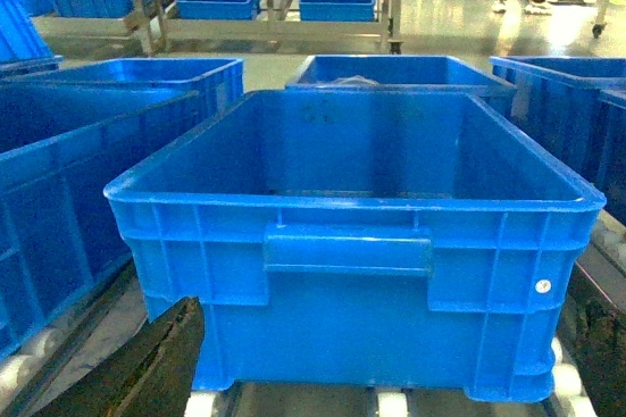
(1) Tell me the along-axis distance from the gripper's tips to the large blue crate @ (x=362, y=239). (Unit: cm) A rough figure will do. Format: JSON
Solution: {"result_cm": 15}
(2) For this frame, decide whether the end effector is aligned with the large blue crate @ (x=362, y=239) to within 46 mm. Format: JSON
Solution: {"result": false}
